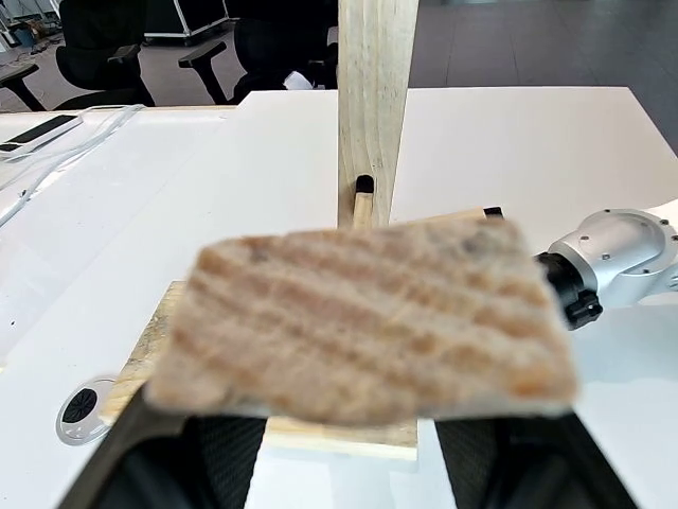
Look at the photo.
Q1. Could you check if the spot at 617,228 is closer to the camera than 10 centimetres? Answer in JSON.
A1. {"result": false}

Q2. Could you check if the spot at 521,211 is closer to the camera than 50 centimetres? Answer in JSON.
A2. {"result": true}

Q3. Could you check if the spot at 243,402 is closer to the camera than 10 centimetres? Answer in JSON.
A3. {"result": true}

